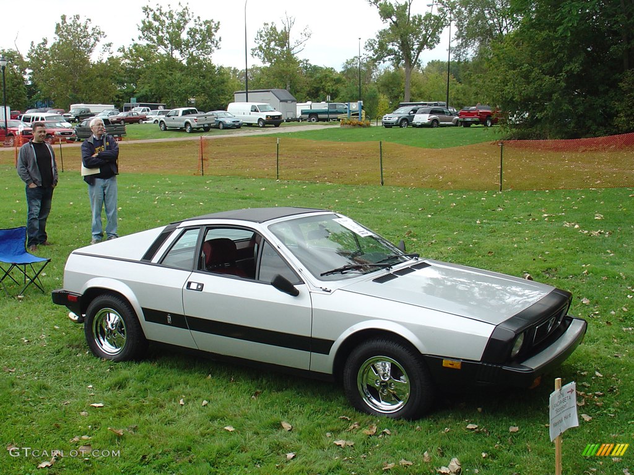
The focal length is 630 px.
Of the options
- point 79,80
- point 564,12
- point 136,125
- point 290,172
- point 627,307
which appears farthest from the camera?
point 79,80

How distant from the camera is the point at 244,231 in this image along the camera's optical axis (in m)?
5.30

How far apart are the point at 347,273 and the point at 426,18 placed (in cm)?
6727

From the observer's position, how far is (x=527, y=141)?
20.3 m

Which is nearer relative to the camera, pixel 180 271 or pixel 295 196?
pixel 180 271

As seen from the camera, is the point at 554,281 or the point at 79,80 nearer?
the point at 554,281

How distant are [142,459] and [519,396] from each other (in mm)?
2687

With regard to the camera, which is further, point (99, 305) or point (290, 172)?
point (290, 172)

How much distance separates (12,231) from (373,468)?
590 cm

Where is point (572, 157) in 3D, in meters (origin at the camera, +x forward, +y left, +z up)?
(17.64, -7.16, 2.25)

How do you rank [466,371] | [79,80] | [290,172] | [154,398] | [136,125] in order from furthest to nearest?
[79,80] > [136,125] > [290,172] > [154,398] > [466,371]

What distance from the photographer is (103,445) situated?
13.6 ft

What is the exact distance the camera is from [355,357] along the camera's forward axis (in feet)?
14.4

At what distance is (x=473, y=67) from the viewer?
68750 millimetres

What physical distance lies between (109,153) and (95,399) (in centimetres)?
553

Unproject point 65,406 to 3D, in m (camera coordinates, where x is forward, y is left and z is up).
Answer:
(4.73, 1.89, -1.27)

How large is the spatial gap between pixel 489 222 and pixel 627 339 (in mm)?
5603

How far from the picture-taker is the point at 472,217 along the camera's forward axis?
11.7 metres

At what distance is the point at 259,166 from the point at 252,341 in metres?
17.8

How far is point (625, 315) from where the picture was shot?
630 centimetres

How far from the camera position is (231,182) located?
708 inches

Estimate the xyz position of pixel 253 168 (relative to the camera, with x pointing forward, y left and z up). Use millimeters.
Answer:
(21703, 2188, 2381)

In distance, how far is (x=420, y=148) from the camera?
2720 cm
